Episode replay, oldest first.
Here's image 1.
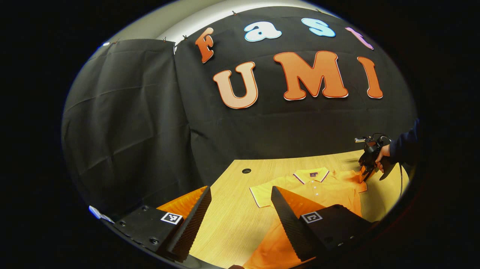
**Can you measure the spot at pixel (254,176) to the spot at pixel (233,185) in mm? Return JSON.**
{"answer_mm": 131}

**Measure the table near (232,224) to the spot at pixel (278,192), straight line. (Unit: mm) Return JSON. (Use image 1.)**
{"answer_mm": 339}

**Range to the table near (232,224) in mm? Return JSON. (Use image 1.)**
{"answer_mm": 312}

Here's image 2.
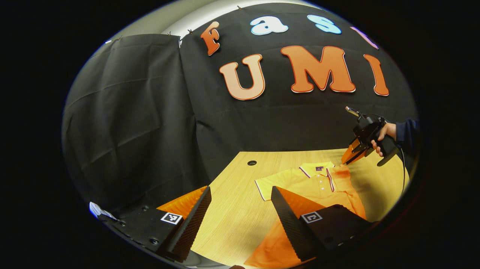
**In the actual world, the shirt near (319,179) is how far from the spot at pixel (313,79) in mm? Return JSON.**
{"answer_mm": 573}

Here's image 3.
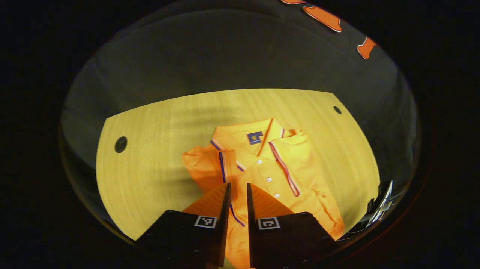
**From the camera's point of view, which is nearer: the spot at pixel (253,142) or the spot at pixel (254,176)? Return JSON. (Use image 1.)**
{"answer": "spot at pixel (254,176)"}

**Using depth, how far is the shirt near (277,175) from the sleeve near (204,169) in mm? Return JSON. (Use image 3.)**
{"answer_mm": 144}

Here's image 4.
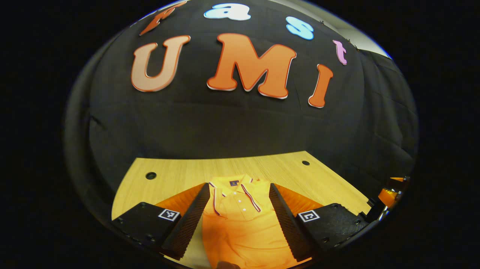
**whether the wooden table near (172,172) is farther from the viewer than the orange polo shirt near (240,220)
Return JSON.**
{"answer": true}

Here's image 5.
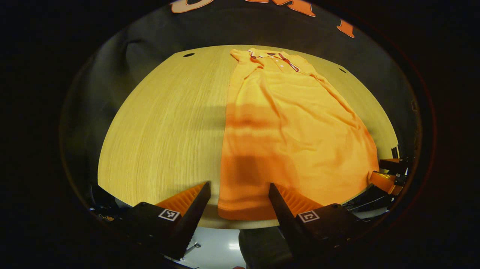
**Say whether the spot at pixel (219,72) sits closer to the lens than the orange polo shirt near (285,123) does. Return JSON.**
{"answer": false}

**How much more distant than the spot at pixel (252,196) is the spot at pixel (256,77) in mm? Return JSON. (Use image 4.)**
{"answer_mm": 92}

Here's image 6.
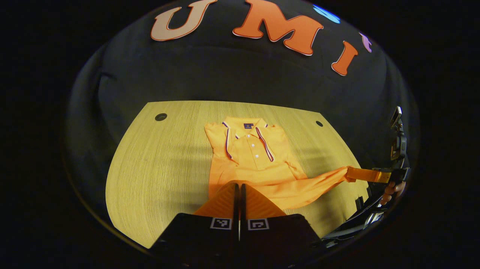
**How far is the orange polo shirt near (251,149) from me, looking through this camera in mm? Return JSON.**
{"answer_mm": 392}

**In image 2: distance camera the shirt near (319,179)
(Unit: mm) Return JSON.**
{"answer_mm": 403}

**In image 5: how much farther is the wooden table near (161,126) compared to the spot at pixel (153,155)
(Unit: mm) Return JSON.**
{"answer_mm": 30}

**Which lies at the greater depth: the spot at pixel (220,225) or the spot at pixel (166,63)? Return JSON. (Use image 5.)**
{"answer": "spot at pixel (166,63)"}

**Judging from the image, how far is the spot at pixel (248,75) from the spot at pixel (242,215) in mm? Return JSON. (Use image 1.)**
{"answer_mm": 800}

